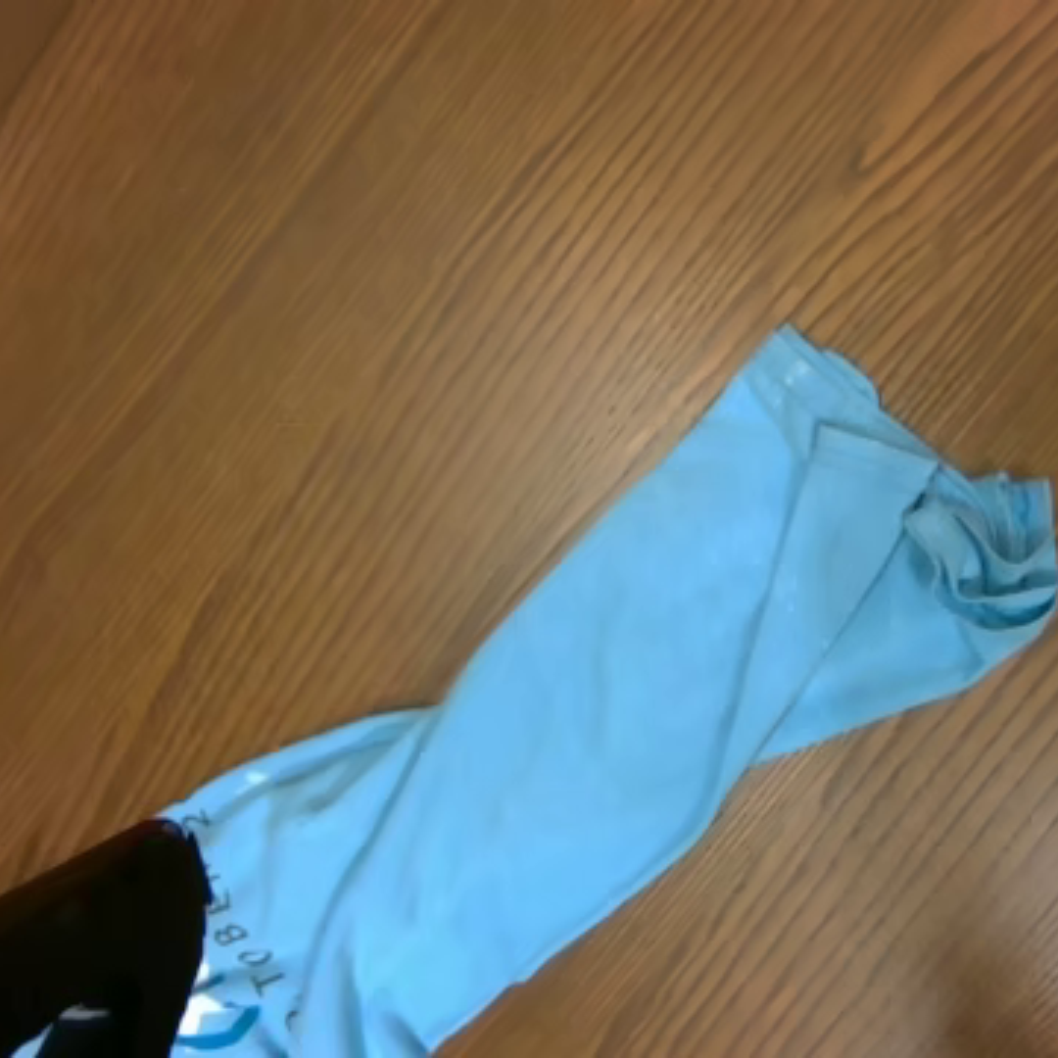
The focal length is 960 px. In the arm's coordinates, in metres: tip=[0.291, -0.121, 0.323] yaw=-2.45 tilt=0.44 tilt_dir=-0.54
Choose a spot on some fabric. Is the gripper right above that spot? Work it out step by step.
Fabric: at (809, 583)
Spot straight below the gripper: (766, 597)
Error right in the image: about 0.019 m
Error up in the image: about 0.007 m
Image right, in the arm's axes = (cos(yaw), sin(yaw)) = (cos(-2.45), sin(-2.45)) = (-0.770, -0.638)
Image up, in the arm's axes = (-sin(yaw), cos(yaw)) = (0.638, -0.770)
Move = error right * image right + error up * image up = 0.019 * (-0.770, -0.638) + 0.007 * (0.638, -0.770) = (-0.010, -0.018) m
New position = tip + move = (0.291, -0.121) + (-0.010, -0.018) = (0.281, -0.139) m
Length of the move = sqrt((-0.010)^2 + (-0.018)^2) = 0.021 m
Lined up (within 0.02 m)? 0.021 >= 0.02, so no
